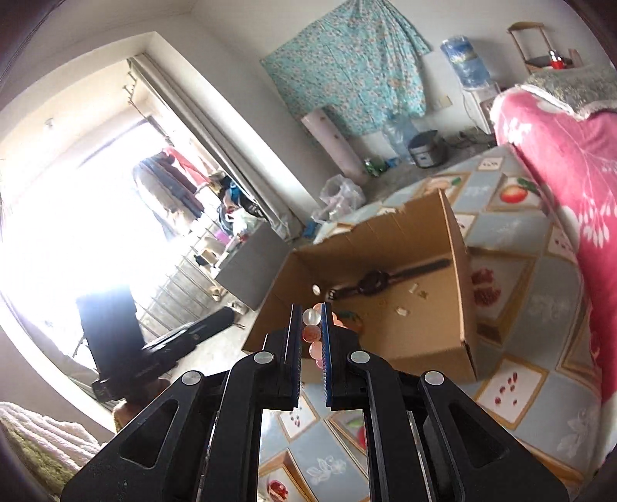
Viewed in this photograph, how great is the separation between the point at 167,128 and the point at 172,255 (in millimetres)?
1567

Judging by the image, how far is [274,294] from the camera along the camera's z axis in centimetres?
39.2

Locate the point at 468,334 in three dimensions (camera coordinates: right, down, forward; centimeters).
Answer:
(12.2, 6.4, 15.2)

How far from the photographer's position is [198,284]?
2375 mm

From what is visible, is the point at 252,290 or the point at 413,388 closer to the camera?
the point at 413,388

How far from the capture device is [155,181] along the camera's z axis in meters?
1.68

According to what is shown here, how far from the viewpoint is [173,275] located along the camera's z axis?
86.55 inches

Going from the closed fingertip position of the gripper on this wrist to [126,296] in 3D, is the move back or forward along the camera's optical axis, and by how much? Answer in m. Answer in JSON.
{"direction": "forward", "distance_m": 0.063}

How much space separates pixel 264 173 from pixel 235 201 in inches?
16.37

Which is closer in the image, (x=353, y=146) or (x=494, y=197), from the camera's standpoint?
(x=494, y=197)

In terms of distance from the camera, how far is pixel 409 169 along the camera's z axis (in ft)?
5.46

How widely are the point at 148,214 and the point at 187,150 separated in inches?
30.92

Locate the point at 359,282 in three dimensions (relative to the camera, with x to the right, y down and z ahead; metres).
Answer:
(0.079, 0.051, 0.417)

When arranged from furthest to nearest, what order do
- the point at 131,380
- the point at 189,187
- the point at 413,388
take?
the point at 189,187, the point at 131,380, the point at 413,388

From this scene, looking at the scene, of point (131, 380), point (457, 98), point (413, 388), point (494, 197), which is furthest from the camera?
point (457, 98)

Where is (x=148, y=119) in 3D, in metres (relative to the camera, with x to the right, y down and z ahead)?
(-2.112, -1.705, 2.093)

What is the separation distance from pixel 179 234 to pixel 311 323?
8.192 ft

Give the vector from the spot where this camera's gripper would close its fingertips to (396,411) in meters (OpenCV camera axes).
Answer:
(0.022, 0.008, -0.076)

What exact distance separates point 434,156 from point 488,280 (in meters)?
1.45

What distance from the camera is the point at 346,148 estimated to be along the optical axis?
185.6 cm

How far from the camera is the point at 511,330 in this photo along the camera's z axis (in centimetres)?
19.0

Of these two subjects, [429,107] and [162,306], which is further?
[162,306]

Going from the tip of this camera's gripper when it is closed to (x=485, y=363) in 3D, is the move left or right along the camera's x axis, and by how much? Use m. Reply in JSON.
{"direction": "right", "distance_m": 0.188}

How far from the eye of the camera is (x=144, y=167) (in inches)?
64.38

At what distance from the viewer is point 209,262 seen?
165.8cm

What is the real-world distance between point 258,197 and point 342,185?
69.4 cm

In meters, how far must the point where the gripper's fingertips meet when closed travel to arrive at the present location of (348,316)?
0.28
